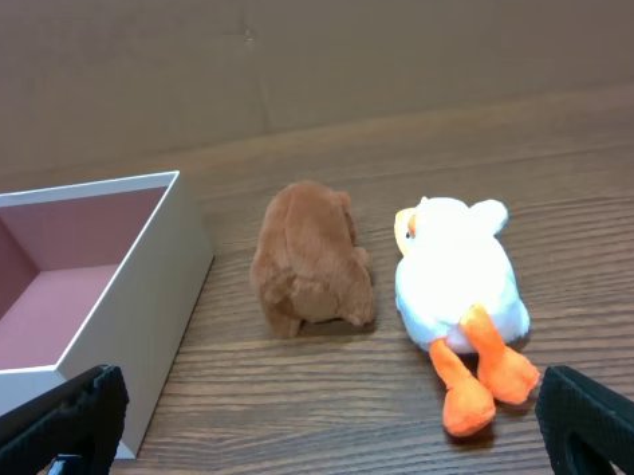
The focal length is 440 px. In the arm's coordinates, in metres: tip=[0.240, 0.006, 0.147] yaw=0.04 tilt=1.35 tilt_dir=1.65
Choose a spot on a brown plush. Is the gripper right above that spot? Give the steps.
Brown plush: at (310, 279)
Where the gripper would land: below the image
Error right in the image ≈ -0.028 m
Error up in the image ≈ 0.148 m
Image right, in the arm's axes = (cos(yaw), sin(yaw)) = (cos(0.04), sin(0.04)) = (0.999, 0.040)
Image up, in the arm's axes = (-sin(yaw), cos(yaw)) = (-0.040, 0.999)
Move = error right × image right + error up × image up = -0.028 × (0.999, 0.040) + 0.148 × (-0.040, 0.999) = (-0.034, 0.147) m
New position = tip + move = (0.240, 0.006) + (-0.034, 0.147) = (0.206, 0.153) m
Length of the move = √((-0.034)² + 0.147²) = 0.151 m
Lined up (within 0.02 m)? 0.151 ≥ 0.02, so no
